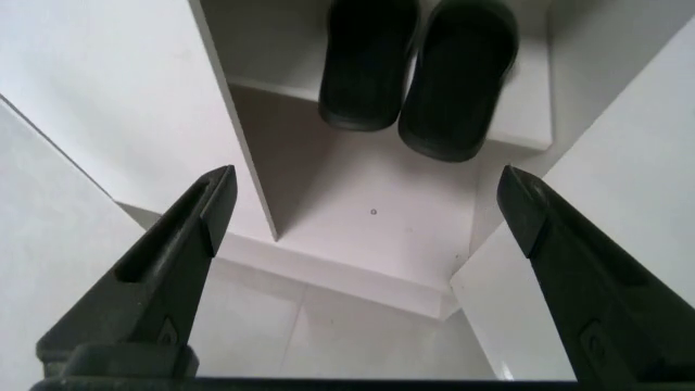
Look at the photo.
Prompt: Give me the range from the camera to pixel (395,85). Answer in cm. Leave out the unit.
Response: 25.2

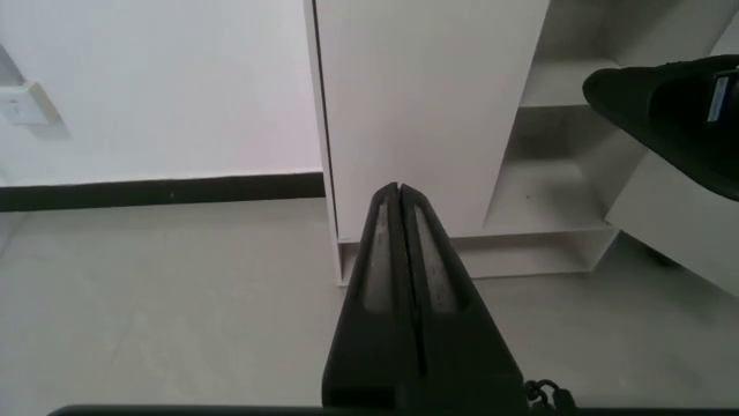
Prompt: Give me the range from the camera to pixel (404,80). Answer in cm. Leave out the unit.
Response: 36.7

